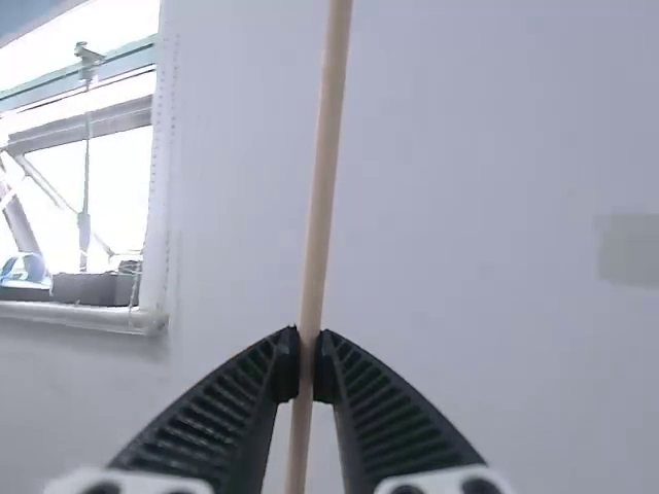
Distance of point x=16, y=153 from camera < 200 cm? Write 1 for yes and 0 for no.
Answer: 1
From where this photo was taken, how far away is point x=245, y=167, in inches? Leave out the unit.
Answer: 22.8
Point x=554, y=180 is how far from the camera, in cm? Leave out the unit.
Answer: 40.9
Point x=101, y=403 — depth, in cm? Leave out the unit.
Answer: 69.7
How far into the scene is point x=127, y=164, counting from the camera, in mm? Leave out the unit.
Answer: 856
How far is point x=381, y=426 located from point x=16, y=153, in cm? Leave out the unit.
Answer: 138.8
